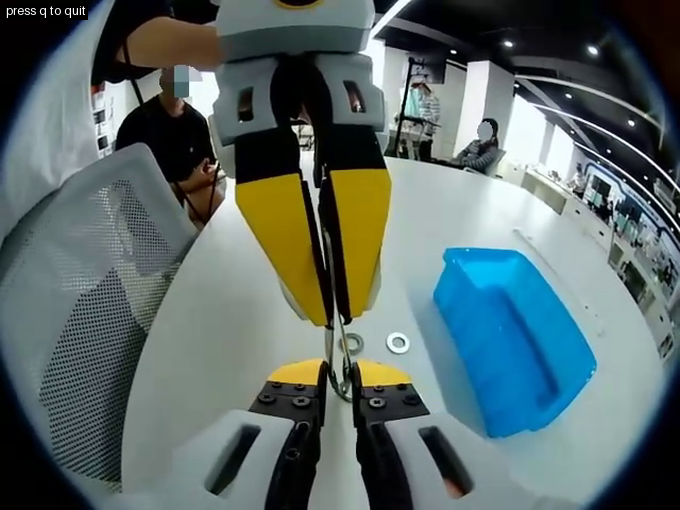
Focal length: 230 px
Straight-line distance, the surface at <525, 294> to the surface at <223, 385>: 295 mm.
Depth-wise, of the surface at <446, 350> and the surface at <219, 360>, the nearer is the surface at <219, 360>.
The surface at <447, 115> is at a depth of 3294 mm.
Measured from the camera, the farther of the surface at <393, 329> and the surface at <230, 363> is the surface at <393, 329>.
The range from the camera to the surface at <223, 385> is 122 mm.
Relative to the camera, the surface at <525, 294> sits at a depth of 184 mm.
